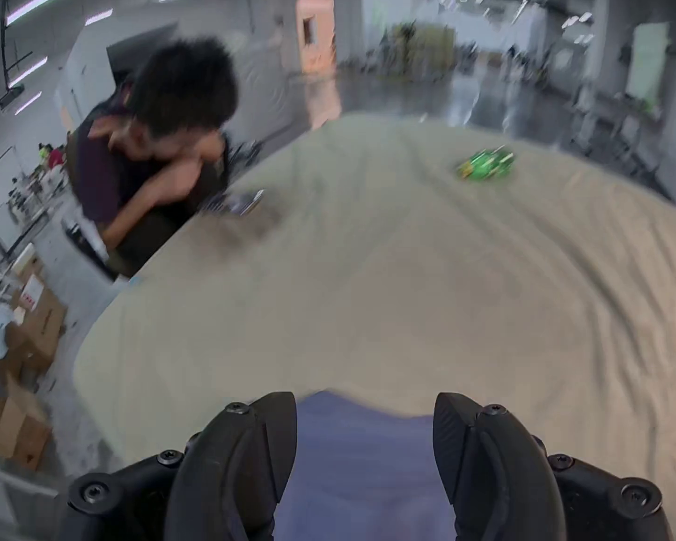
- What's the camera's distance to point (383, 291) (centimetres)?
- 35.7 centimetres
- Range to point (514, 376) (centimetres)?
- 24.4 centimetres
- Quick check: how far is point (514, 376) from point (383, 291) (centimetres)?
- 20.2 centimetres
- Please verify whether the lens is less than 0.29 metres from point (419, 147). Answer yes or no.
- no
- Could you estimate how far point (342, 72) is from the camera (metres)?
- 5.104 metres
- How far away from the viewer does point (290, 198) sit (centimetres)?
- 55.6 centimetres
